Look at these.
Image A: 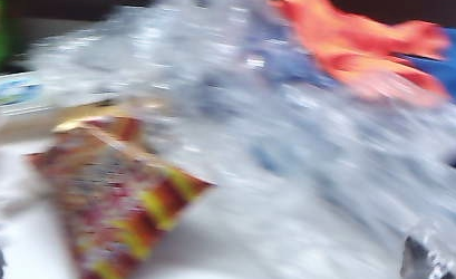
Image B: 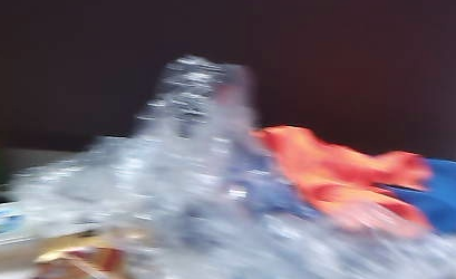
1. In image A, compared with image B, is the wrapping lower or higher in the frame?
Higher
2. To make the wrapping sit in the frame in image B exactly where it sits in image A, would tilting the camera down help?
Yes
